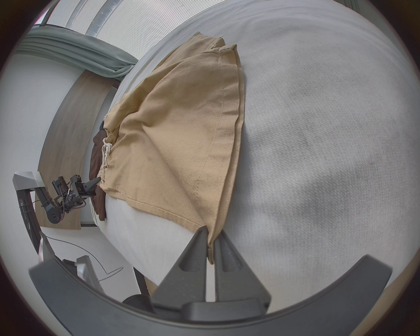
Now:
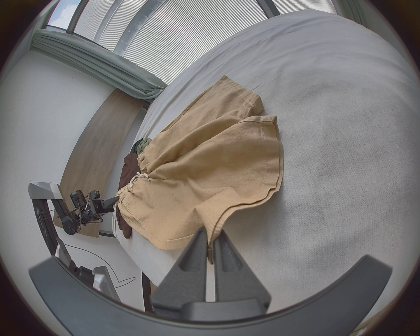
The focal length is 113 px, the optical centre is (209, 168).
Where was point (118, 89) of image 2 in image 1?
[87, 70]
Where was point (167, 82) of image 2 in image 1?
[138, 57]
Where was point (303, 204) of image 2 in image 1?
[276, 129]
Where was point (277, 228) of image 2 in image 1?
[244, 163]
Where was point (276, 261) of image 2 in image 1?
[249, 211]
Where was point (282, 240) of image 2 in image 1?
[253, 179]
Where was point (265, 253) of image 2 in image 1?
[232, 201]
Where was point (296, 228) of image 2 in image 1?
[270, 160]
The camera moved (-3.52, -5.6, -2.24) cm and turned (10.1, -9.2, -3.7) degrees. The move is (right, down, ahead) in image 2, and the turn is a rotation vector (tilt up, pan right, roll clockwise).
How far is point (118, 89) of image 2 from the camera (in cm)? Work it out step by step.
In image 1: (87, 70)
Lens distortion: too large to triangulate
Estimated depth ≈ 90.0 cm
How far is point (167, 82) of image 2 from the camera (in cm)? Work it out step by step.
In image 1: (138, 57)
Lens distortion: too large to triangulate
Estimated depth ≈ 107.6 cm
